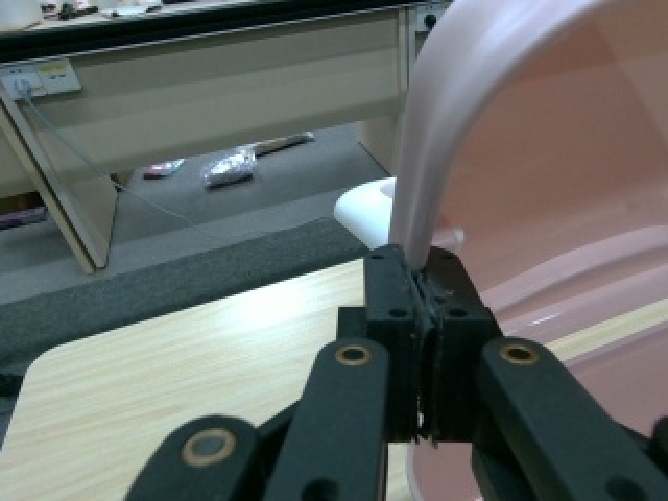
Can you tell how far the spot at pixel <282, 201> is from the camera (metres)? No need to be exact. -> 1.9m.
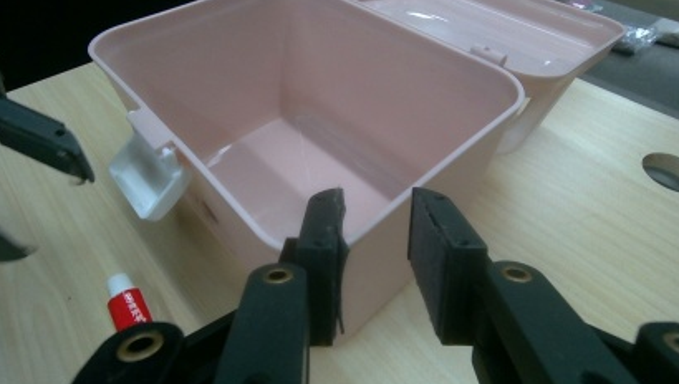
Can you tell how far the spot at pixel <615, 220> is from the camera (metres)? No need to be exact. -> 0.3m.
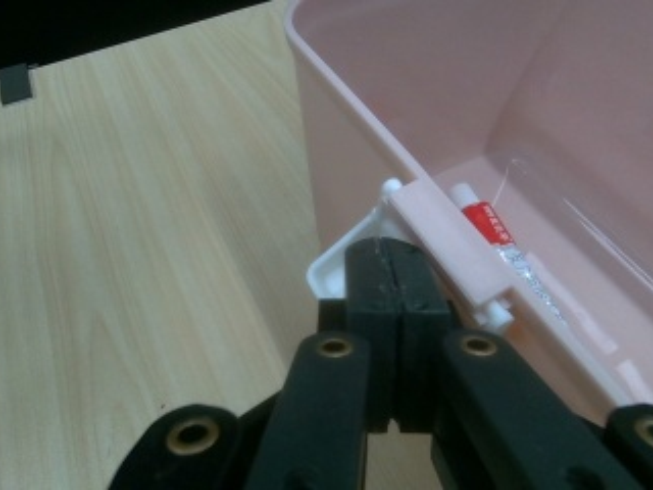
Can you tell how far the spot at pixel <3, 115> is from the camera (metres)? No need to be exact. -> 0.3m.
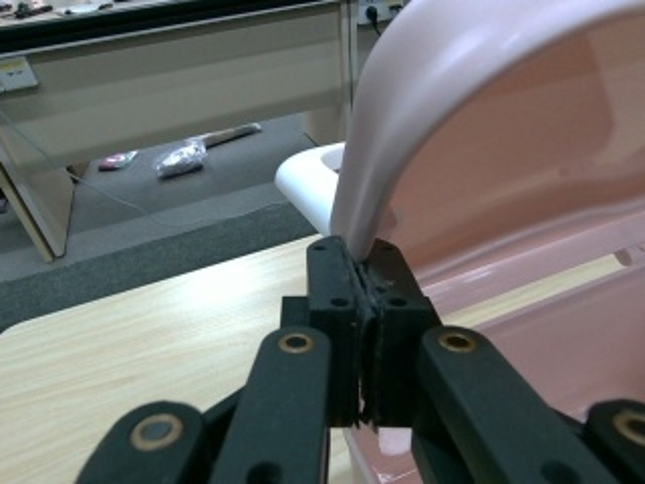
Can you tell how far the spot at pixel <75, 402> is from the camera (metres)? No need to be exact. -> 0.3m.
